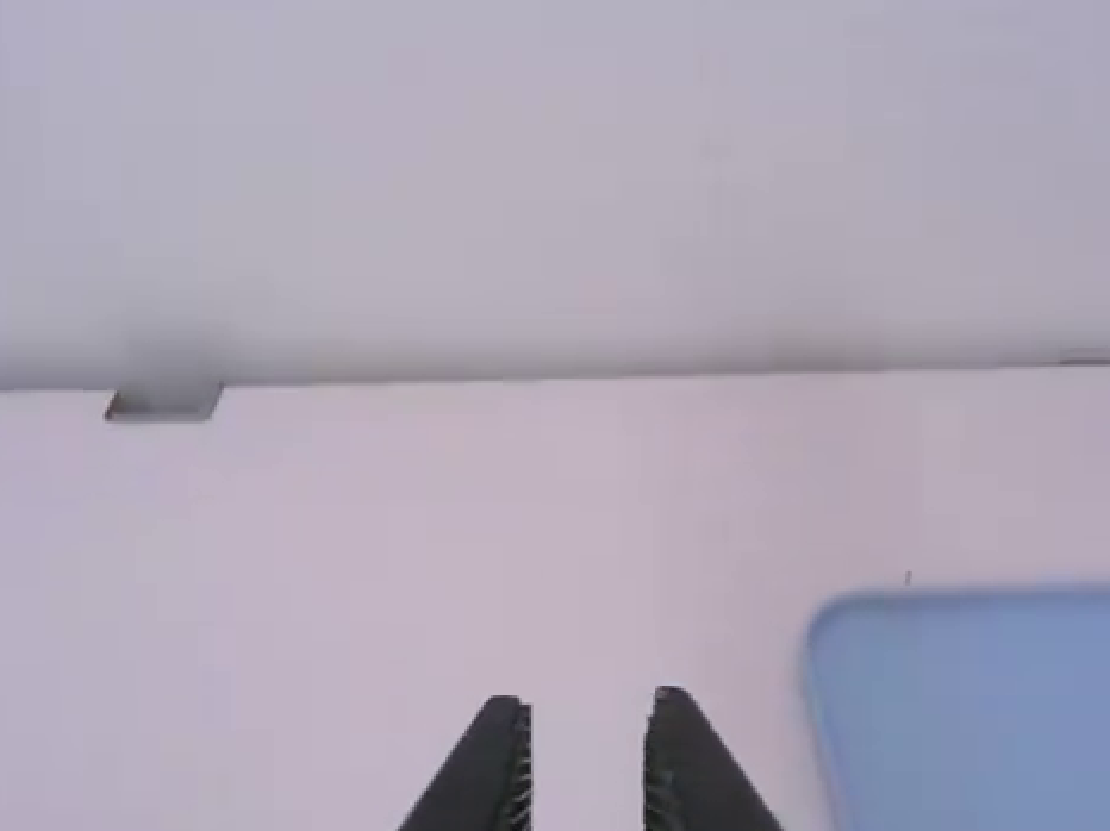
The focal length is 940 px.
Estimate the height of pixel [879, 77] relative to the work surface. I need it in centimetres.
17.8
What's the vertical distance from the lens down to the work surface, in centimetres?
36.1
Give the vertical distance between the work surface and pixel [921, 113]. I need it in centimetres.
15.8
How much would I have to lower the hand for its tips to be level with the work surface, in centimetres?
27.4
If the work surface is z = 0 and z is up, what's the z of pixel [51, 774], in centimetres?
0.0
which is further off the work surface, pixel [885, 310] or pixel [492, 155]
pixel [492, 155]
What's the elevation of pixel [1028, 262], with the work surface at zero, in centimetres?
6.6
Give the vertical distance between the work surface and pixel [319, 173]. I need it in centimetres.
12.9
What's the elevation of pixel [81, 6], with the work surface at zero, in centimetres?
22.0
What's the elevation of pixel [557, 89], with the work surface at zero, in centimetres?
17.4
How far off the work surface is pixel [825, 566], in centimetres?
0.0
